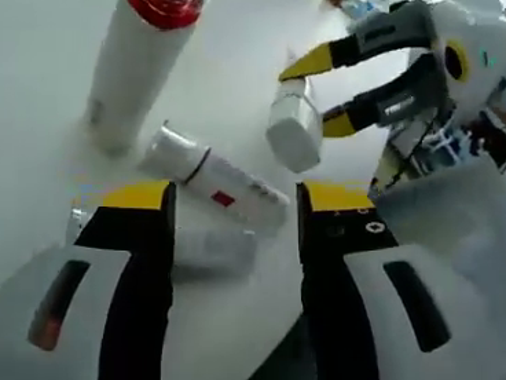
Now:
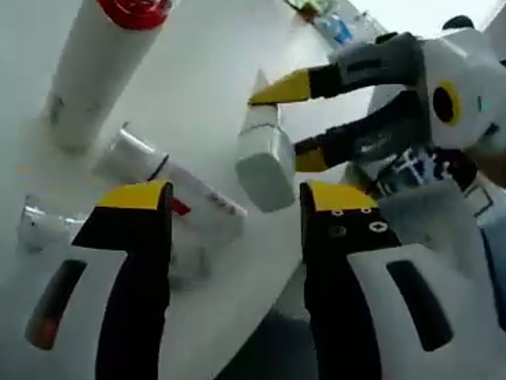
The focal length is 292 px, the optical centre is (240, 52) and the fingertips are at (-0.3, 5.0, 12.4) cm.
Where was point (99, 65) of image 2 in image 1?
[136, 66]
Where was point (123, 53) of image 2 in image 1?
[158, 52]
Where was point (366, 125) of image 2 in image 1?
[389, 89]
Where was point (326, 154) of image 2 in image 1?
[352, 118]
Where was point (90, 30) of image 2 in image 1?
[124, 34]
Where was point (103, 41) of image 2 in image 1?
[138, 43]
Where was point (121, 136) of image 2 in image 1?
[162, 134]
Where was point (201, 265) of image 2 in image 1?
[247, 253]
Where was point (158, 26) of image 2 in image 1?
[192, 24]
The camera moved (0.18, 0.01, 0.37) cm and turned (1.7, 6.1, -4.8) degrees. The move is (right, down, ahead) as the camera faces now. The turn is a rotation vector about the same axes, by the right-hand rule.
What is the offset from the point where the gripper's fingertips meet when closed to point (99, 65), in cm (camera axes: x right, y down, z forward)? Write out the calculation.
Same point in image 1: (136, 66)
Lens distortion: too large to triangulate
Depth by eye: about 14.1 cm
Right of the camera: about -7.4 cm
Down from the camera: about 0.7 cm
Offset = (right, down, depth) - fingertips = (-7.4, 0.7, 14.1) - (-0.3, 5.0, 12.4) = (-7.1, -4.3, 1.7) cm
Between the fingers? no
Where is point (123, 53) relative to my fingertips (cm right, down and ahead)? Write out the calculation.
Same point in image 1: (158, 52)
Lens distortion: small
With the camera's turn undone = (158, 52) rotated by (-1.7, -6.1, 4.8) degrees = (123, 52)
Parallax in y = 52 - 53 = -1 px, too small to triangulate
Depth by eye: about 14.0 cm
Right of the camera: about -6.0 cm
Down from the camera: about 0.0 cm
Offset = (right, down, depth) - fingertips = (-6.0, 0.0, 14.0) - (-0.3, 5.0, 12.4) = (-5.7, -5.0, 1.6) cm
Between the fingers? no
